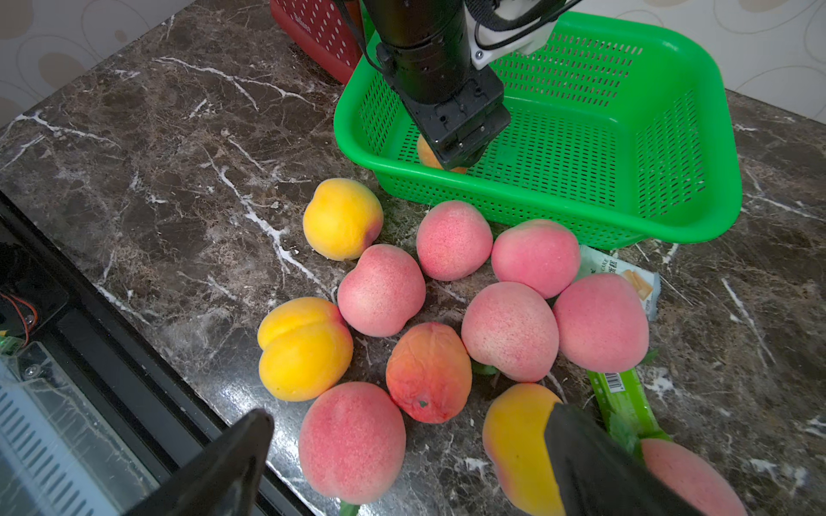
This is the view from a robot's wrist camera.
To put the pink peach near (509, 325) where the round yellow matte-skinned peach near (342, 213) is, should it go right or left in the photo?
left

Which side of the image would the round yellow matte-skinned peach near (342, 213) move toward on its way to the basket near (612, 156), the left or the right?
right

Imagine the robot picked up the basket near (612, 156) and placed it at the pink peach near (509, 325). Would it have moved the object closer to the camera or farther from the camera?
closer

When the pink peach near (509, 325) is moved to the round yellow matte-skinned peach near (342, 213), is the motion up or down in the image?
up

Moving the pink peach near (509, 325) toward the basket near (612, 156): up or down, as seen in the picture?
up

